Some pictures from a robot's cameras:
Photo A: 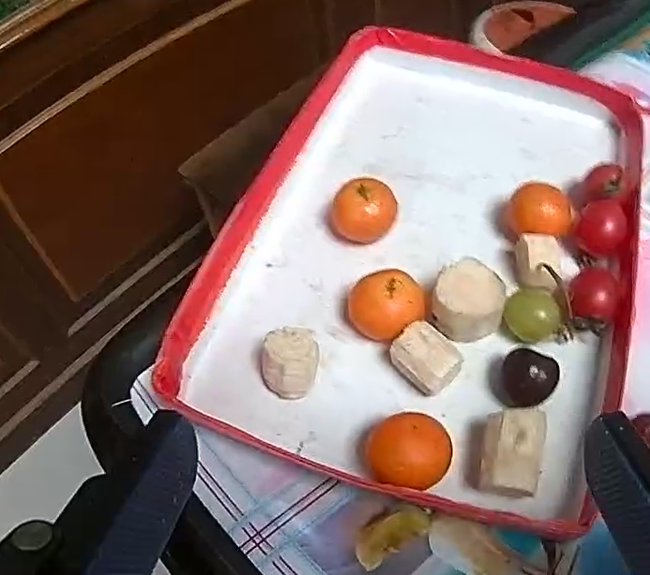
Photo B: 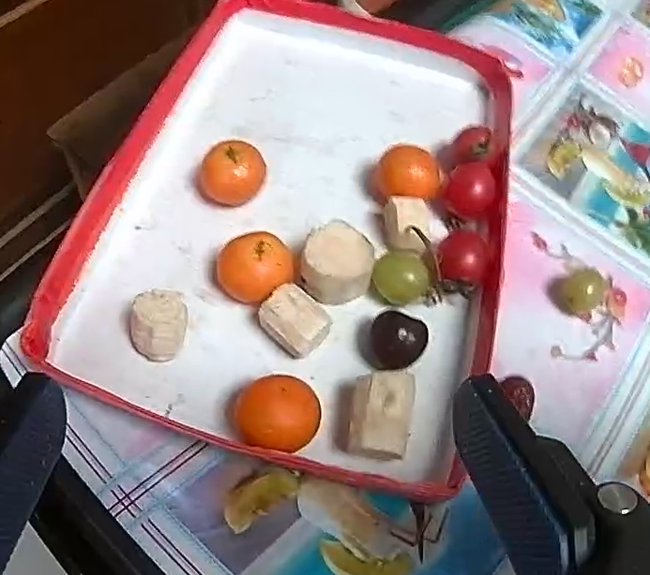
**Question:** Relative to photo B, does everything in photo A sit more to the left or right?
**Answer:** Right

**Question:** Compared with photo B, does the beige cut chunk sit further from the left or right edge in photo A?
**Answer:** Left

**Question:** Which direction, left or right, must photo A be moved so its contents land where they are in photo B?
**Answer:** Left

